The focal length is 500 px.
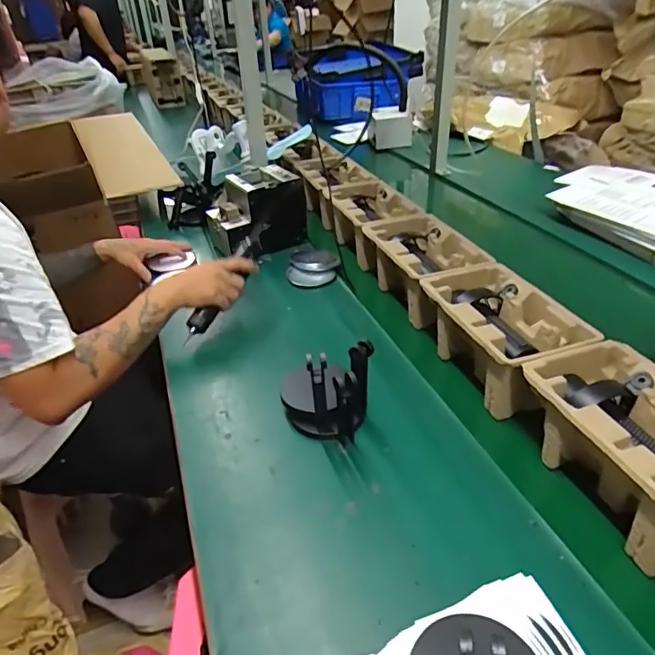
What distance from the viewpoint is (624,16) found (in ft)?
6.00

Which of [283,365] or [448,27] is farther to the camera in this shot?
[448,27]

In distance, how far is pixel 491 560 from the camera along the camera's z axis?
491mm

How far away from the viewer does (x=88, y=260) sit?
1023 mm

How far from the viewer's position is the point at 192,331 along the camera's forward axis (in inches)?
31.61

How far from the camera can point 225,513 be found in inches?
21.76

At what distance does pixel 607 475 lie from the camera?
54.5 cm

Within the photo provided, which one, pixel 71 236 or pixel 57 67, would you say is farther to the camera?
pixel 57 67

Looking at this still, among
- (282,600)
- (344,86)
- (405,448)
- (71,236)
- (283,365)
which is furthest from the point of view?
(344,86)

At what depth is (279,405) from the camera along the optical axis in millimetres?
679

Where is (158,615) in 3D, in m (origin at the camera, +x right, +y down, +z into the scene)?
(-0.370, 0.631, 1.099)

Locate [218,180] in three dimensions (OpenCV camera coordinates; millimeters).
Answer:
(-286, -384, 1312)

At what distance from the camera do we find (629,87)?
76.51 inches

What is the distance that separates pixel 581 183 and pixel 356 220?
1.991 ft

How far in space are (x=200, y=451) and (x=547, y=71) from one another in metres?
2.10

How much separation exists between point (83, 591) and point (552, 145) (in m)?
1.88

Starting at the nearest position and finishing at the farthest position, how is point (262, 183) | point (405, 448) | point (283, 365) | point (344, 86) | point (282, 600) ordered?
point (282, 600) < point (405, 448) < point (283, 365) < point (262, 183) < point (344, 86)

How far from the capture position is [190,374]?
792mm

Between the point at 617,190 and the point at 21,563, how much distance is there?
4.272 ft

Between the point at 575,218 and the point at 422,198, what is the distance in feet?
1.98

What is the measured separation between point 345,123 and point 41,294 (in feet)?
5.17

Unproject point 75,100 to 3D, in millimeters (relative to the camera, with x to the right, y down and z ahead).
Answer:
(-975, -878, 1942)

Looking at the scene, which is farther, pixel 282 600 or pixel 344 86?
pixel 344 86
